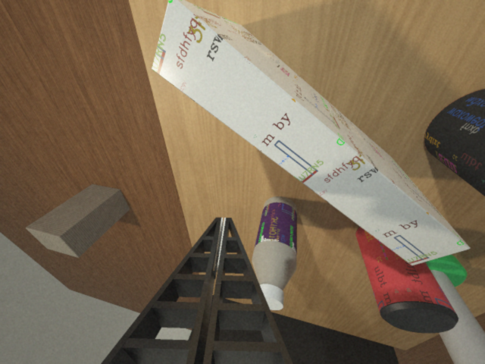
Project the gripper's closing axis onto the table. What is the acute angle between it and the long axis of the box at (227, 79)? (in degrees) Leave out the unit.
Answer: 32
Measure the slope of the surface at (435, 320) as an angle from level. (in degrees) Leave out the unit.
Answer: 0
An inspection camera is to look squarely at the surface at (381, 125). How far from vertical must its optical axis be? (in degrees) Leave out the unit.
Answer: 0
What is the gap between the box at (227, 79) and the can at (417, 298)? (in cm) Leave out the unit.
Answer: 8
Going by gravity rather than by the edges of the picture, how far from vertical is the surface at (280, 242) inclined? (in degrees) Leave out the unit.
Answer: 0
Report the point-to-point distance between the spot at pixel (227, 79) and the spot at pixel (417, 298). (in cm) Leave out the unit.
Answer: 27
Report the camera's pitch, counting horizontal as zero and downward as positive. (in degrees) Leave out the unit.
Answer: 52
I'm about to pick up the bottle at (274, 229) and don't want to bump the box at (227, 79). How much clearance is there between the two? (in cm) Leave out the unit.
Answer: 10
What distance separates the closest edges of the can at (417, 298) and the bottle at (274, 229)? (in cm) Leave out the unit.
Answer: 10
